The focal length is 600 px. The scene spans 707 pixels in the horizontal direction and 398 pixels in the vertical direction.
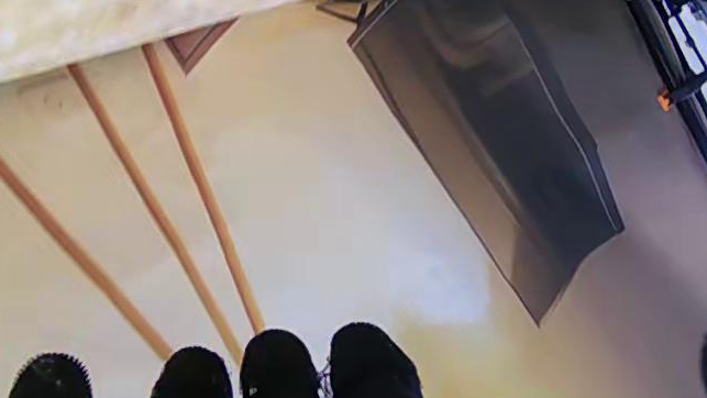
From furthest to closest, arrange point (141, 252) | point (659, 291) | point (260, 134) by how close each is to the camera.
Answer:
point (659, 291) → point (260, 134) → point (141, 252)

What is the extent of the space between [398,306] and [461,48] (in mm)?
380

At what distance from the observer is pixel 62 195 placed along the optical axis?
46.6 cm

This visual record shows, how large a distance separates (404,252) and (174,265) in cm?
23.4

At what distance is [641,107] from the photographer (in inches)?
35.23

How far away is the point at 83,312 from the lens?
1.451 ft

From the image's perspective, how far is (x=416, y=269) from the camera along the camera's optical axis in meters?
0.614

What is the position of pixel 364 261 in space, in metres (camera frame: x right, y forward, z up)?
(0.010, 0.588, -0.061)

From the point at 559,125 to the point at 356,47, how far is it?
1.086 feet

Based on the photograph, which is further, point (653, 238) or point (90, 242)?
point (653, 238)

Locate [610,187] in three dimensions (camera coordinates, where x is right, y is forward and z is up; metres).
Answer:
(0.360, 0.861, 0.015)

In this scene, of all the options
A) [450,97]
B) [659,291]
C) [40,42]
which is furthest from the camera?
[659,291]

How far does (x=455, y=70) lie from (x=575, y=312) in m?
0.332

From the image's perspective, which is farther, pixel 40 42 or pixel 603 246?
pixel 603 246

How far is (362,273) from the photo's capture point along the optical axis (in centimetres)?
58.2

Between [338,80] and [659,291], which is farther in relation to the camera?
[659,291]

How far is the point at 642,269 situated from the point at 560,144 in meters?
0.205

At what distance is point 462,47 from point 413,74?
109 millimetres

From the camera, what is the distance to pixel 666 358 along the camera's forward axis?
2.580 ft

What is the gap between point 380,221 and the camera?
616mm

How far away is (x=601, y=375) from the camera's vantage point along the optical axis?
70.5cm

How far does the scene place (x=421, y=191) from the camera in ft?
2.173

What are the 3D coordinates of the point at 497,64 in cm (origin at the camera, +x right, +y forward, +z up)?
(19.3, 82.8, 18.1)
